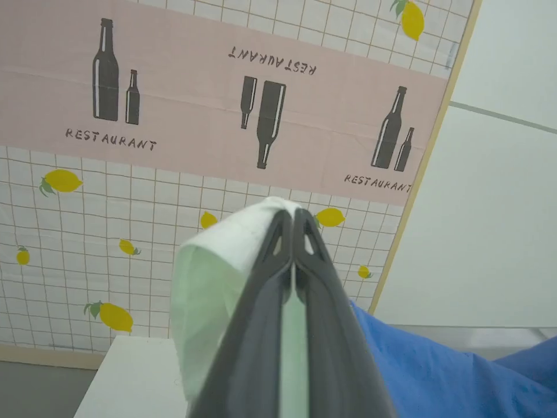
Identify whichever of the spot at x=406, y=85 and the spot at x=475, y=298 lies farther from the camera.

The spot at x=475, y=298

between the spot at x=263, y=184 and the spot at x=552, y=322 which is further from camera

The spot at x=552, y=322

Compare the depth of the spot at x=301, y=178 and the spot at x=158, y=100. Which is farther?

The spot at x=301, y=178

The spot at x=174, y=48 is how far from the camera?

20.6 inches

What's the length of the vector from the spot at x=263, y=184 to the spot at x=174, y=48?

12.7 inches

